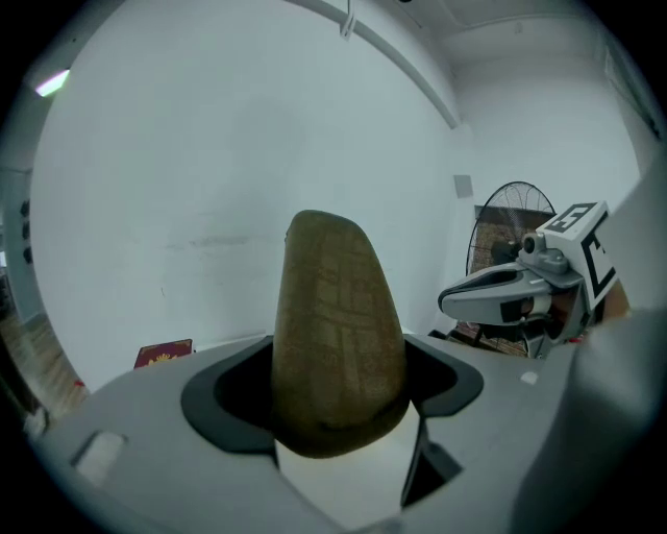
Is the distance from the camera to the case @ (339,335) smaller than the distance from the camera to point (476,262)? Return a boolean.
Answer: true
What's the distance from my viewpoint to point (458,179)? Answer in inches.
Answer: Around 38.1 in.
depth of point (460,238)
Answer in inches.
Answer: Around 48.5 in.
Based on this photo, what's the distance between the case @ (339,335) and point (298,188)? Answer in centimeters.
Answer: That's roughly 40.6 cm.
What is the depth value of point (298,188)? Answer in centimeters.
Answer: It's roughly 39.0 cm from the lens.
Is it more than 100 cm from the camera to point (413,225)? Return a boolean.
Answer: false
